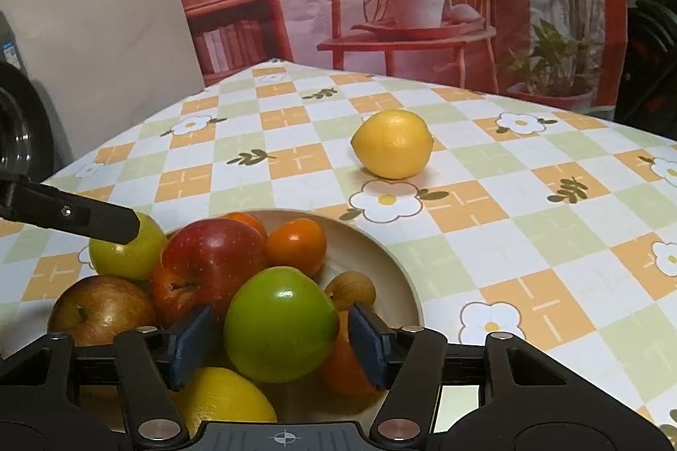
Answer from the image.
1. To shift a digital zoom from framing the green fruit at column 282, row 322 to framing the lemon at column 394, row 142, which horizontal direction must the view pan in the image, left or right?
[1] left
[2] right
2
2. If someone denied that the green fruit at column 282, row 322 is nearer the camera than the lemon, would they be right or wrong?
[1] wrong
[2] right
1
3. Should I tell a person facing the camera to turn to their left from the lemon to find the green fruit at column 282, row 322?
[1] yes
[2] no
2
4. To get the green fruit at column 282, row 322 sharp after focusing on the lemon, would the focus have to move closer in?
[1] no
[2] yes
2
